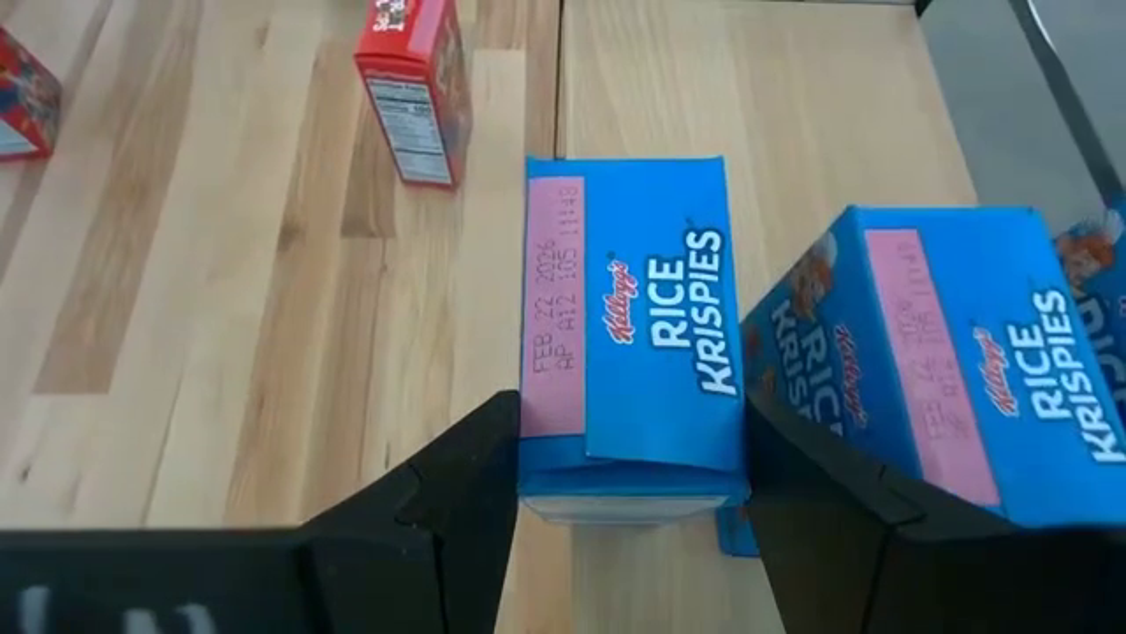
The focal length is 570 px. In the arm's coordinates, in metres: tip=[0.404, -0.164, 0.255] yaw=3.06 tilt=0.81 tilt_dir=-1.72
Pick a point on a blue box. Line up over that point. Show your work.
Blue box: pixel (628, 326)
Going straight down, the gripper lands at: (625, 418)
Error right in the picture ≈ 0.000 m
Error up in the picture ≈ 0.014 m
Picture right, in the arm's axes = (cos(yaw), sin(yaw)) = (cos(3.06), sin(3.06)) = (-0.997, 0.082)
Picture up, in the arm's axes = (-sin(yaw), cos(yaw)) = (-0.082, -0.997)
Move = error right × picture right + error up × picture up = 0.000 × (-0.997, 0.082) + 0.014 × (-0.082, -0.997) = (-0.001, -0.014) m
Goal = tip + move = (0.404, -0.164) + (-0.001, -0.014) = (0.403, -0.178) m
Distance to move = √((-0.001)² + (-0.014)²) = 0.014 m
Lined up before the move (within 0.02 m)? 0.014 < 0.02, so yes
